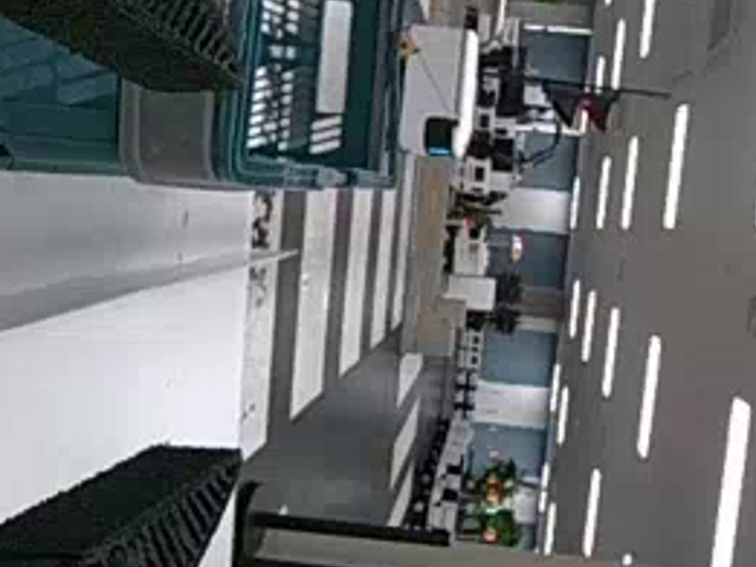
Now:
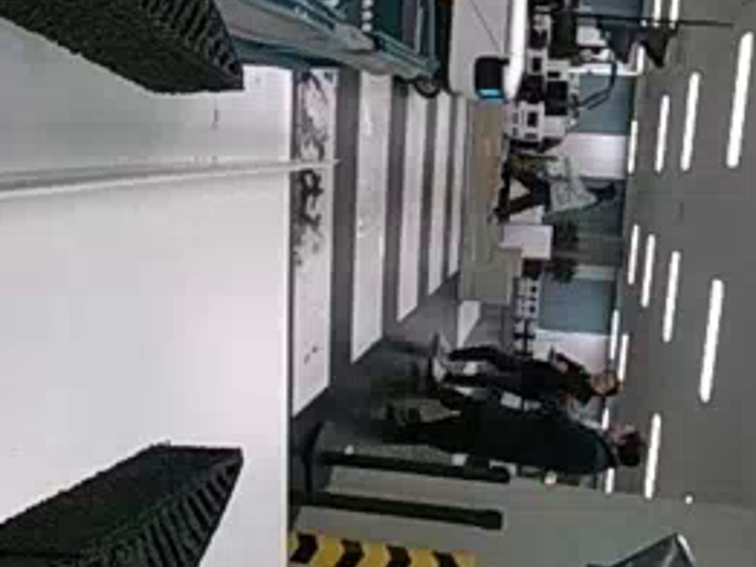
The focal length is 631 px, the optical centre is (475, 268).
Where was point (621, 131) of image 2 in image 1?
[564, 188]
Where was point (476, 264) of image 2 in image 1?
[419, 316]
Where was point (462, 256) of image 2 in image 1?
[405, 308]
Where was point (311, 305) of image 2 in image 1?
[251, 360]
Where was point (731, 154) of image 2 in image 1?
[668, 217]
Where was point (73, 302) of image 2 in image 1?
[40, 413]
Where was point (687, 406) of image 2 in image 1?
[626, 462]
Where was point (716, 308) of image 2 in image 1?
[654, 364]
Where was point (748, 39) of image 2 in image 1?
[684, 110]
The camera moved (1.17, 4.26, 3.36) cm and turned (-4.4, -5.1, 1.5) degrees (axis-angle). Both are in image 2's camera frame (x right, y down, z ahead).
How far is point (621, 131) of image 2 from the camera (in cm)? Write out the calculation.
Match in image 1: (564, 188)
Lens distortion: small
Corrected for the turn = (564, 188) rotated by (4.4, 5.1, -1.5) degrees = (621, 133)
Disparity in y = 133 - 131 = 2 px, too small to triangulate
Depth: about 1170.3 cm
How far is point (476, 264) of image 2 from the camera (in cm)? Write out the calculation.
Match in image 1: (419, 316)
Lens distortion: small
Corrected for the turn = (419, 316) rotated by (4.4, 5.1, -1.5) degrees = (476, 268)
Disparity in y = 268 - 264 = 4 px, too small to triangulate
Depth: about 707.6 cm
